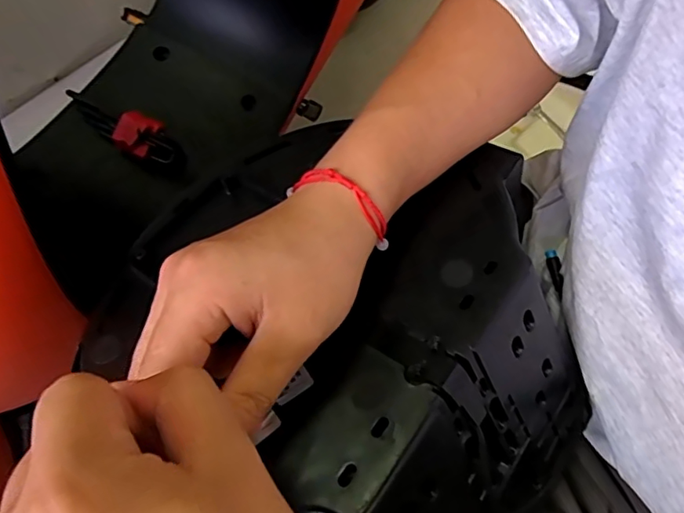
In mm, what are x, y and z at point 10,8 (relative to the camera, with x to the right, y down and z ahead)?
(-621, -466, 1034)

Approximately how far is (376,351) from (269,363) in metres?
0.060

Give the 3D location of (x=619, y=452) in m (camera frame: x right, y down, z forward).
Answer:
(0.153, 0.108, 0.290)

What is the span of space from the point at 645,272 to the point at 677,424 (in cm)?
7.7

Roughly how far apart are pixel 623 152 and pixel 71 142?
693mm

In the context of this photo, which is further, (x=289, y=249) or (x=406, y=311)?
(x=406, y=311)

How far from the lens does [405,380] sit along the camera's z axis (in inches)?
9.59

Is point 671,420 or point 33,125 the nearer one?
point 671,420

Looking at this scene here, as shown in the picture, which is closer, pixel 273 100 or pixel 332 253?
pixel 332 253

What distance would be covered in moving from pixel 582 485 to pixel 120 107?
28.26 inches

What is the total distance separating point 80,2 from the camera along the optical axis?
114.1 cm

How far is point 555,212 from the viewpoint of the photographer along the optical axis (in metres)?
0.417

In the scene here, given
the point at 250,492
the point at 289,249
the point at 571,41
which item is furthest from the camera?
the point at 571,41

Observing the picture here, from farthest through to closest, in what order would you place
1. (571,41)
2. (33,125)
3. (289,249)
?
(33,125) → (571,41) → (289,249)

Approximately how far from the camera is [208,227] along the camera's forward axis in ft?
1.083

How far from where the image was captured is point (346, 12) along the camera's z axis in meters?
0.773

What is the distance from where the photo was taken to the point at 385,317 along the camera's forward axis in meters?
0.262

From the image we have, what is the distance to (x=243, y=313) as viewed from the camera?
0.683 ft

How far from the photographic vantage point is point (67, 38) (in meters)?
1.167

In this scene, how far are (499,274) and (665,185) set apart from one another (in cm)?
8.5

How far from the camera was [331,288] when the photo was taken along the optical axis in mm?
224

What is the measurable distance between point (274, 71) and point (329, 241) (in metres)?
0.609

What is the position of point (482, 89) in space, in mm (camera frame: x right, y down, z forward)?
(76, -90, 286)
